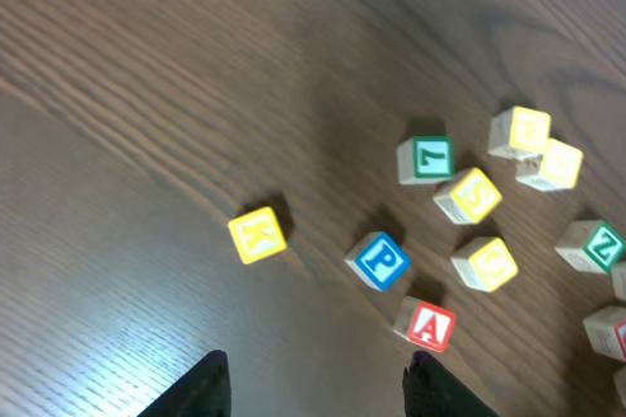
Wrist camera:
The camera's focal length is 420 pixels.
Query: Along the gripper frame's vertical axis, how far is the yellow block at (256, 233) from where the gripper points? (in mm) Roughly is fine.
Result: It's 50 mm down in the gripper's frame.
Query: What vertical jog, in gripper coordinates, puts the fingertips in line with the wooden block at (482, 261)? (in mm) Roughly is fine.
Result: It's 79 mm down.
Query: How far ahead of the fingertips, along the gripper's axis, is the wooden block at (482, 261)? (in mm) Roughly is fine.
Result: Still 186 mm.
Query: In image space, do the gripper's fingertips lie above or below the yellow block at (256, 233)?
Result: The gripper's fingertips appear below the yellow block at (256, 233) in the picture.
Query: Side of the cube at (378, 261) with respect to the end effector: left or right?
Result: Right, I think.
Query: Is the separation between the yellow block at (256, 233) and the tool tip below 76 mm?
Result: Nope
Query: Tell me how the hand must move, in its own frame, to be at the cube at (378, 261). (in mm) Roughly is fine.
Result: The gripper should go 44 mm right, 73 mm down and 175 mm forward.
